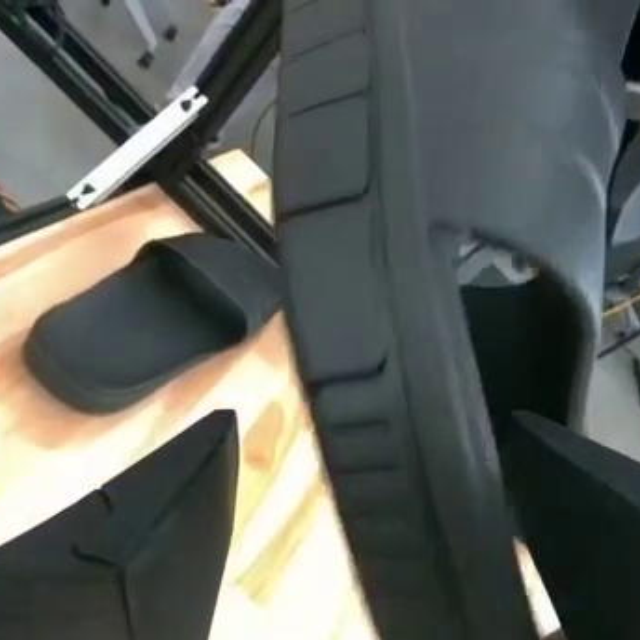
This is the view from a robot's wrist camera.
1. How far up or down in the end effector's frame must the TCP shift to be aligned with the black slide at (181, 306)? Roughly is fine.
It's 10cm down.
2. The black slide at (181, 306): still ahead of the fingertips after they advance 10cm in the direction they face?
Yep
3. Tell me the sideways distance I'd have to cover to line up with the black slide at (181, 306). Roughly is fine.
13cm left or so.
